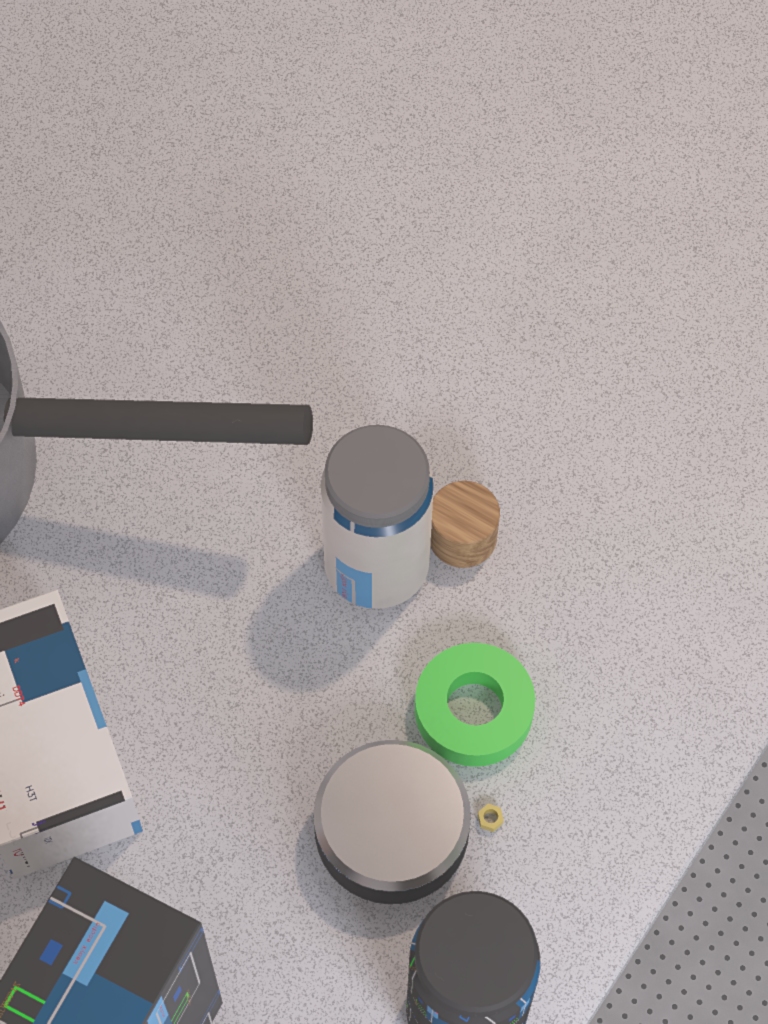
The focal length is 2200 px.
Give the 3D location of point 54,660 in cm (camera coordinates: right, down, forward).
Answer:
(-17.9, 8.1, 119.4)

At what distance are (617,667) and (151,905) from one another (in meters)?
0.347

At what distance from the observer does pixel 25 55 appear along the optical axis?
1.444 m

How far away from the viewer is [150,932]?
102.4cm

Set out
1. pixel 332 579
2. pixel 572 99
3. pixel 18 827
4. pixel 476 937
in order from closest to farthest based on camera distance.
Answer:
1. pixel 476 937
2. pixel 18 827
3. pixel 332 579
4. pixel 572 99

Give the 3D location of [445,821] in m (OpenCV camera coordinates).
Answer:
(0.033, 0.166, 1.183)

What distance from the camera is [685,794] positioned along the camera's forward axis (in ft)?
4.026

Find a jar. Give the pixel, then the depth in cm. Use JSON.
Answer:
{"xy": [472, 963], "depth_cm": 105.3}

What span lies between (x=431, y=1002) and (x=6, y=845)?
0.246 meters

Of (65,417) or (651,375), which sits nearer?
(65,417)

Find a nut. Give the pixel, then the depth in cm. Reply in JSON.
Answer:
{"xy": [490, 810], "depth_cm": 121.8}

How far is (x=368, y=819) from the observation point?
1184 millimetres

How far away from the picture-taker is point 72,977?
101.5 cm

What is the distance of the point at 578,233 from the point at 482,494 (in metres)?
0.213

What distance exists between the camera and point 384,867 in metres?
1.172

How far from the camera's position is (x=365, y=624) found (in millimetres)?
1270

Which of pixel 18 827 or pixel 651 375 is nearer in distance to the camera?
pixel 18 827

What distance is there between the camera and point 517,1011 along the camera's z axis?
1063 millimetres

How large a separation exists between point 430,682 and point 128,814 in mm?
184
